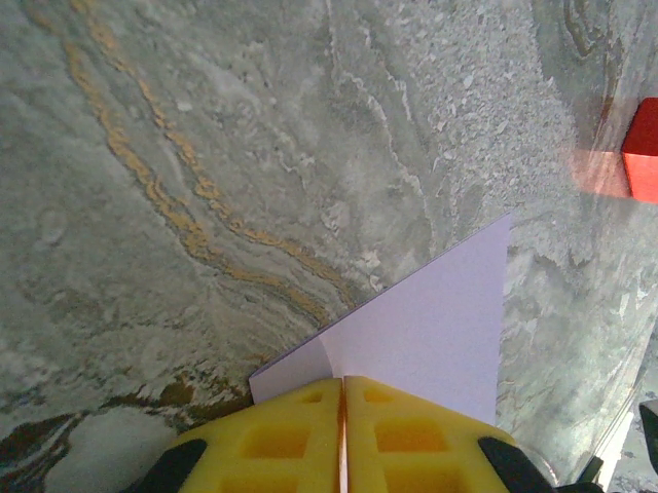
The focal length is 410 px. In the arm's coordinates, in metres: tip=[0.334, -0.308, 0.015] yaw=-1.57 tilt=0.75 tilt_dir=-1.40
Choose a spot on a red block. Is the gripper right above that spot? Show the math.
Red block: at (641, 144)
Going straight down, the gripper lands at: (336, 396)
Gap right in the picture: about 0.186 m
Gap up in the picture: about 0.047 m
Picture right, in the arm's axes = (cos(yaw), sin(yaw)) = (cos(-1.57), sin(-1.57)) = (0.001, -1.000)
Picture up, in the arm's axes = (-sin(yaw), cos(yaw)) = (1.000, 0.001)
Move = gap right * picture right + gap up * picture up = 0.186 * (0.001, -1.000) + 0.047 * (1.000, 0.001) = (0.047, -0.186) m
New position = tip + move = (0.334, -0.308) + (0.047, -0.186) = (0.381, -0.494) m
Distance to move = sqrt(0.047^2 + (-0.186)^2) = 0.192 m
Lined up (within 0.02 m)? 0.192 >= 0.02, so no
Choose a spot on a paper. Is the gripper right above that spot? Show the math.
Paper: at (426, 339)
Going straight down, the gripper lands at: (336, 396)
Gap right in the picture: about 0.035 m
Gap up in the picture: about 0.001 m
Picture right, in the arm's axes = (cos(yaw), sin(yaw)) = (cos(-1.57), sin(-1.57)) = (0.001, -1.000)
Picture up, in the arm's axes = (-sin(yaw), cos(yaw)) = (1.000, 0.001)
Move = gap right * picture right + gap up * picture up = 0.035 * (0.001, -1.000) + 0.001 * (1.000, 0.001) = (0.001, -0.035) m
New position = tip + move = (0.334, -0.308) + (0.001, -0.035) = (0.335, -0.343) m
Distance to move = sqrt(0.001^2 + (-0.035)^2) = 0.035 m
Lined up (within 0.02 m)? 0.035 >= 0.02, so no
